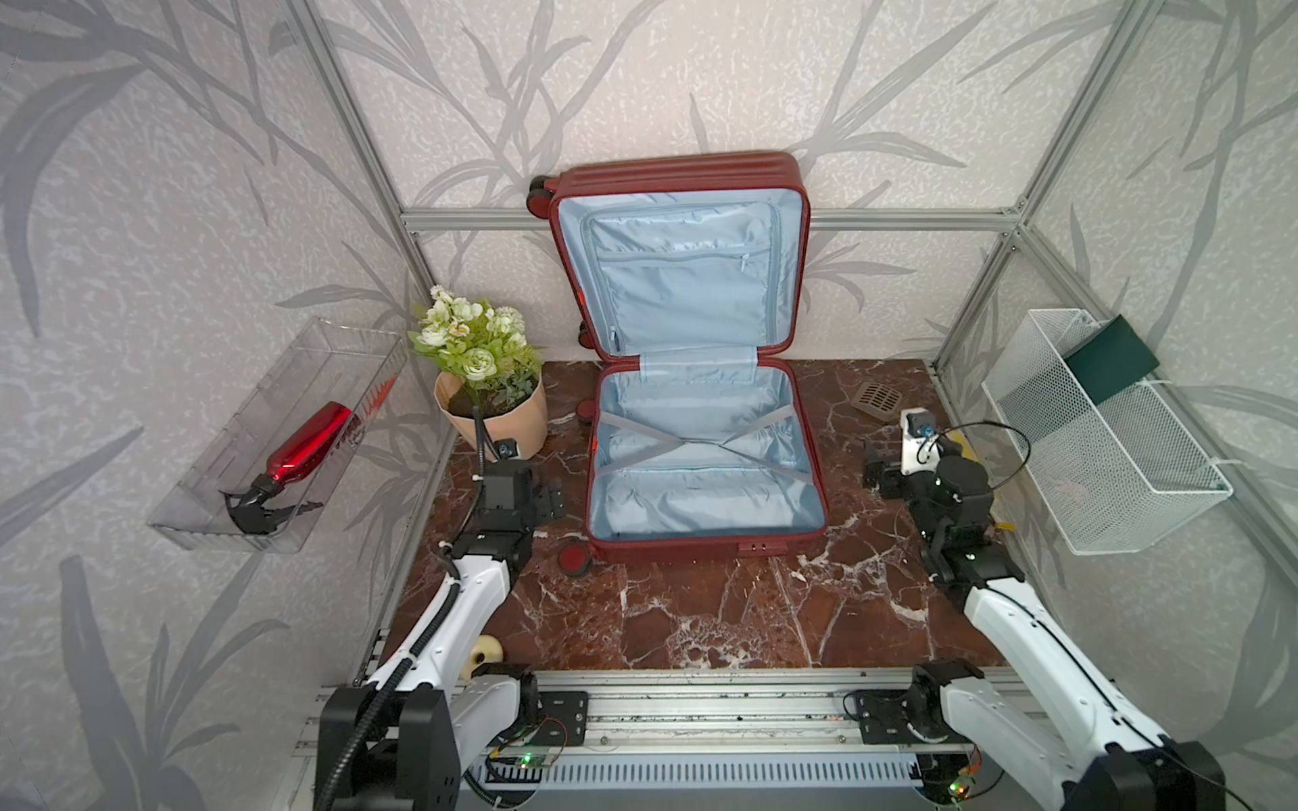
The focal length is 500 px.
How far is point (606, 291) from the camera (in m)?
0.955
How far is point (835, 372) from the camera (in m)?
1.217
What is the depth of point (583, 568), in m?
0.863
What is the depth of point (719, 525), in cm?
95.4
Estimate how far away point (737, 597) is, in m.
0.872
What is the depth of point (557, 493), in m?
0.808
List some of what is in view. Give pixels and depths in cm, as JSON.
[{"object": "white green artificial flowers", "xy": [506, 363], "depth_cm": 98.0}, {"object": "dark green card", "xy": [1108, 361], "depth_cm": 74.4}, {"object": "white wire mesh basket", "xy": [1107, 453], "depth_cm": 64.6}]
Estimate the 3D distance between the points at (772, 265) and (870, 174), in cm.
25.9
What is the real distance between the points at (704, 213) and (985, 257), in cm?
64.6
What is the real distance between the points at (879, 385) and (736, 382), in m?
0.348
